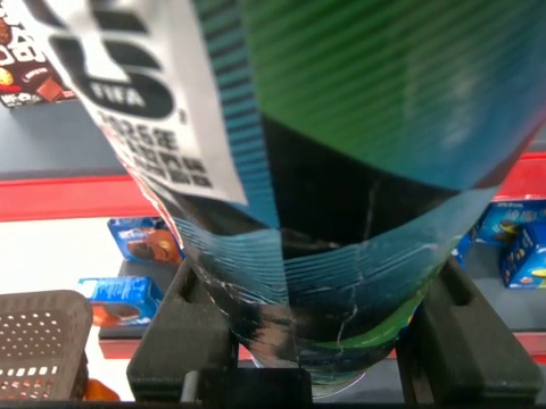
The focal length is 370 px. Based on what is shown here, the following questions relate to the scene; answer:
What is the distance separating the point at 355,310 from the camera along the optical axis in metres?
0.060

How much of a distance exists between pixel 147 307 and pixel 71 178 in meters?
0.317

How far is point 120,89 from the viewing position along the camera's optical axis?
0.035m

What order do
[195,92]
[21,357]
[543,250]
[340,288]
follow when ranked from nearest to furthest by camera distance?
1. [195,92]
2. [340,288]
3. [21,357]
4. [543,250]

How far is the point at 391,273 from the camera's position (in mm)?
53

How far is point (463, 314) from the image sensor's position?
7.3 cm

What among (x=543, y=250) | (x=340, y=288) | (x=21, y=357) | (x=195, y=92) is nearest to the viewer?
(x=195, y=92)

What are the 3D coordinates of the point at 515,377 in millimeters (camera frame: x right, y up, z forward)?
(41, -29, 61)

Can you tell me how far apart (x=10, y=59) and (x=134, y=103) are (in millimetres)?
389

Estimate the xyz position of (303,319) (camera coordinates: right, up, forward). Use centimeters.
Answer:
(0.5, -1.9, 6.2)

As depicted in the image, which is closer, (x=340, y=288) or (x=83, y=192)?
(x=340, y=288)

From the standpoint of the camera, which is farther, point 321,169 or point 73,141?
point 73,141

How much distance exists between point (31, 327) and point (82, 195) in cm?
10.8

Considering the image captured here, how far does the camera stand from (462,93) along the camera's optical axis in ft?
0.107

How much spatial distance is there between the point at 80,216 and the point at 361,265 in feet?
1.065

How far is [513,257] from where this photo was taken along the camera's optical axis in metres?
0.588

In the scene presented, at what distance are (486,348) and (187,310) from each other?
57 millimetres

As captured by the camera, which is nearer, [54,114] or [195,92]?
[195,92]

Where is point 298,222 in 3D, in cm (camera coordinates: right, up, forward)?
(0.3, -0.2, 4.4)

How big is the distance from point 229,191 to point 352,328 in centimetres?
3.9

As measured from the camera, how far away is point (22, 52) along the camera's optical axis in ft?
1.092

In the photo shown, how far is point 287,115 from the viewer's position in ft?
0.109

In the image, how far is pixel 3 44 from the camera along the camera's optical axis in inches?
12.86
